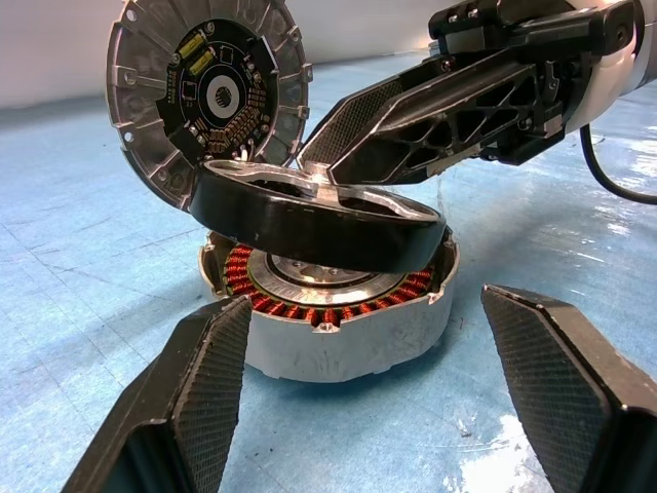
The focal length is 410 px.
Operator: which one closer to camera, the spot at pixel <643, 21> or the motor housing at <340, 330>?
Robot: The motor housing at <340, 330>
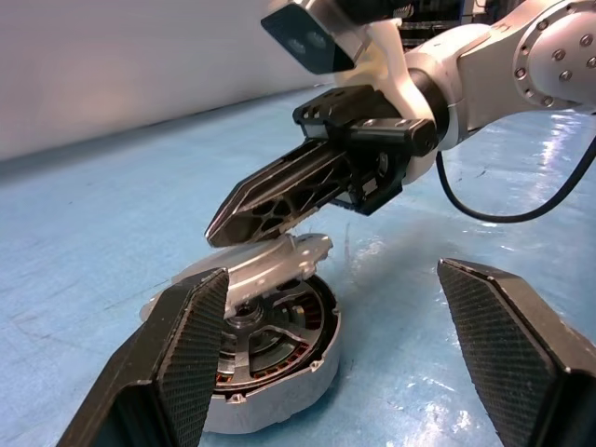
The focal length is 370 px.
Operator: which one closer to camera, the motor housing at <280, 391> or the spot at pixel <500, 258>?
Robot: The motor housing at <280, 391>
